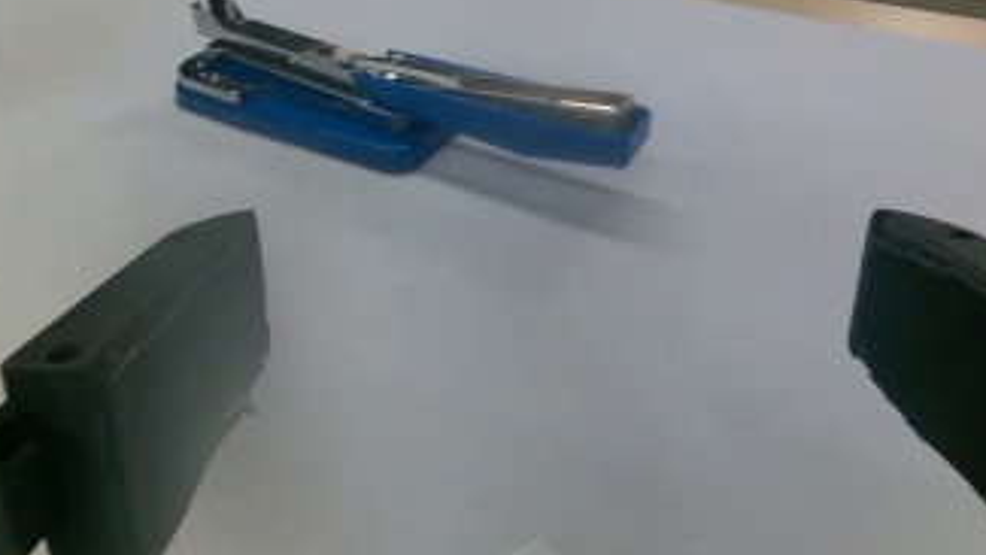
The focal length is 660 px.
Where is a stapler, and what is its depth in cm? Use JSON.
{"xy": [374, 110], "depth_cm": 25.9}
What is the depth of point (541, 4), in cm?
38.9
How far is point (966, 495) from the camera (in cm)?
15.1
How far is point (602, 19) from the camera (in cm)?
37.1
